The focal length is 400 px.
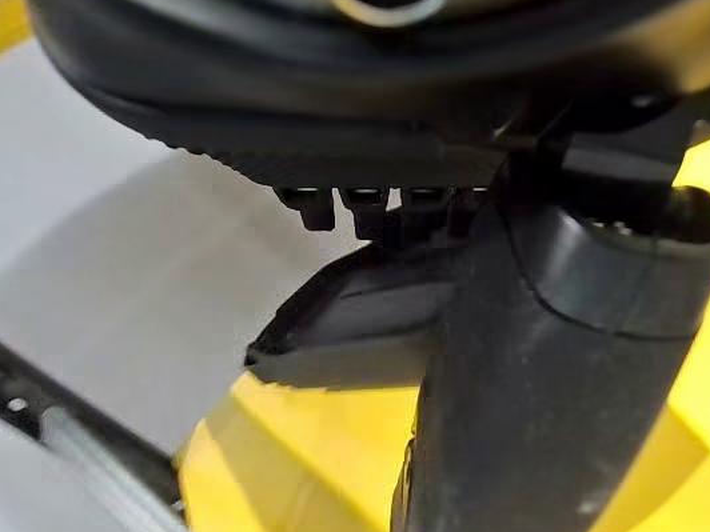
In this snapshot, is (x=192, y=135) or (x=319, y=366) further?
(x=319, y=366)

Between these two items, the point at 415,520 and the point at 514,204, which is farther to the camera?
the point at 415,520

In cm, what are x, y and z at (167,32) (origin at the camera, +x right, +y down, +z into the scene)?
(-2.1, -2.7, 4.9)

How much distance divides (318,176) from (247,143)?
1.9cm

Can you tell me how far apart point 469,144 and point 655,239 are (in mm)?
29

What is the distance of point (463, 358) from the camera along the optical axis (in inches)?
2.74

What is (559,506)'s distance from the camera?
7.0 centimetres

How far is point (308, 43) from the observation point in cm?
4.8

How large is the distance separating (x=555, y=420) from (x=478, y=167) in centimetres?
4.4

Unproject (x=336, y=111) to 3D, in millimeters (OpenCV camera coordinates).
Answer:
(-2, -21, 56)

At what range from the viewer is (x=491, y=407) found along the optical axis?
67 mm

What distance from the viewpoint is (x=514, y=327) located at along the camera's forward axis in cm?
6.1

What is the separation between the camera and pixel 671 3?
37 mm

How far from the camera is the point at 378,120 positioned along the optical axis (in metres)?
0.057

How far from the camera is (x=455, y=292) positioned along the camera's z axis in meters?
0.073

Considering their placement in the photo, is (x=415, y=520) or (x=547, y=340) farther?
(x=415, y=520)

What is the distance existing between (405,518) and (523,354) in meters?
0.055

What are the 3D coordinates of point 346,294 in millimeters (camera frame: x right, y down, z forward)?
(-2, 7, 93)

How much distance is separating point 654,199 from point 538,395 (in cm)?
3.4

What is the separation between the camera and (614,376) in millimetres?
58
